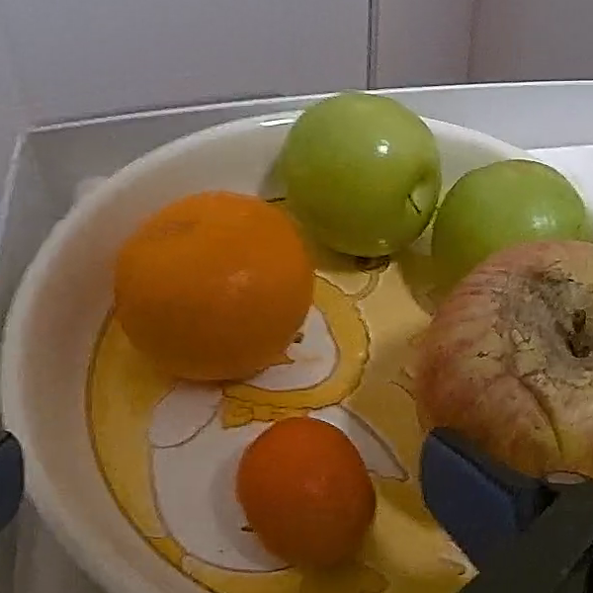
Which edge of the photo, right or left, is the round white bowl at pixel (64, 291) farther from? right
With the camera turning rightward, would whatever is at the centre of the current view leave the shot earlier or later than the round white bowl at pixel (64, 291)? later
